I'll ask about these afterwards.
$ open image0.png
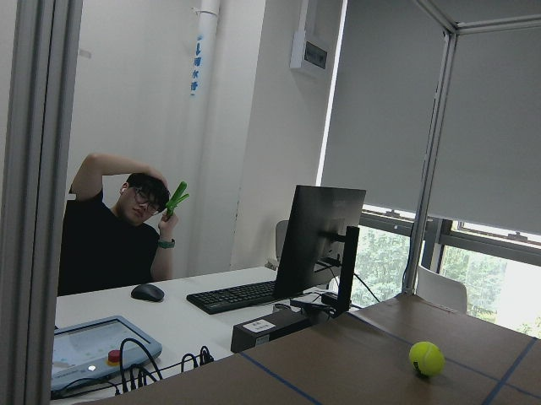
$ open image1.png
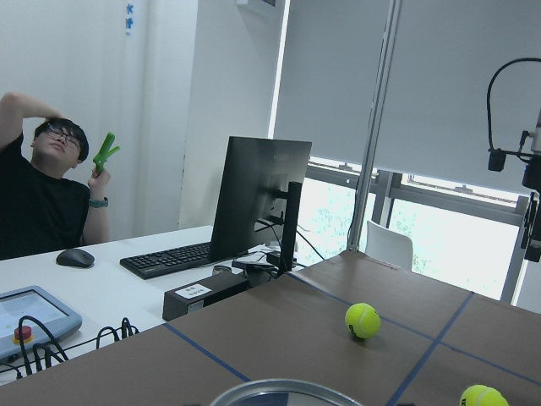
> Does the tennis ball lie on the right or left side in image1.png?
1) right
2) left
1) right
